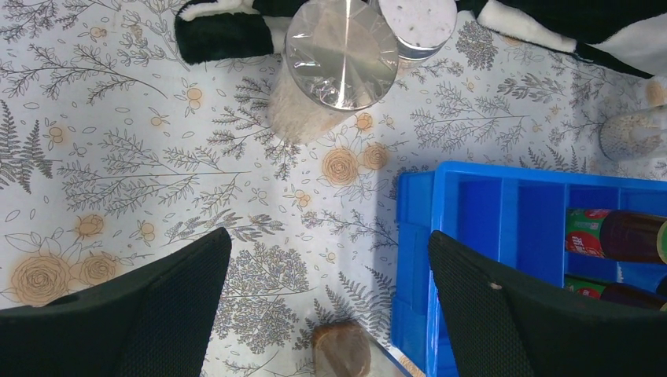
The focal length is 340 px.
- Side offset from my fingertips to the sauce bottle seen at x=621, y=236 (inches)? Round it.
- 11 in right
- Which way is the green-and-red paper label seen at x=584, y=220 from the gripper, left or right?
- Right
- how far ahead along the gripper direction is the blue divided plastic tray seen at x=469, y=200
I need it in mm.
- Approximately 152 mm
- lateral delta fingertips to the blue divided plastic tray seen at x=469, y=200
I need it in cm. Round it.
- 15 cm right
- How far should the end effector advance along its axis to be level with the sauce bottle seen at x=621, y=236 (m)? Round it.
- Approximately 0.09 m
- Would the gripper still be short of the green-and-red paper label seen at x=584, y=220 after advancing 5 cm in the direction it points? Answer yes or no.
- Yes
